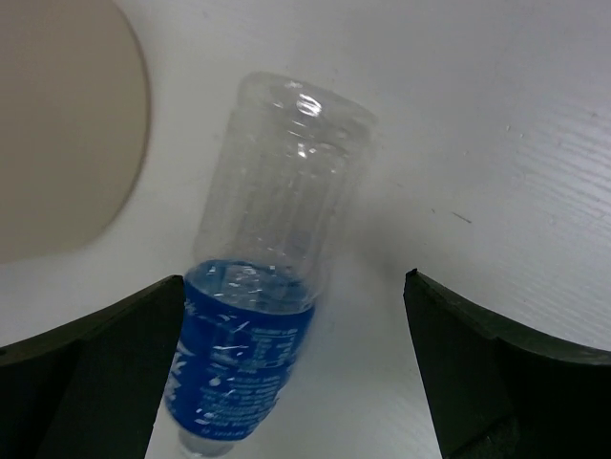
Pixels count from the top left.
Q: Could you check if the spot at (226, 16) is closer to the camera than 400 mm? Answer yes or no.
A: Yes.
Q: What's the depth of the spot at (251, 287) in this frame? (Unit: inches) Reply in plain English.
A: Relative to the camera, the spot at (251, 287) sits at a depth of 6.9 in.
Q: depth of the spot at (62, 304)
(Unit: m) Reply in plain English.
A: The distance between the lens and the spot at (62, 304) is 0.303 m.
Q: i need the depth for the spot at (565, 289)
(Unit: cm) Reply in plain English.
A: The depth of the spot at (565, 289) is 15.8 cm.
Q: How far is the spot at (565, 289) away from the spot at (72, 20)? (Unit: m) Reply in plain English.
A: The spot at (565, 289) and the spot at (72, 20) are 0.281 m apart.
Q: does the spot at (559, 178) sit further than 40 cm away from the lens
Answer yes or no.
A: No.
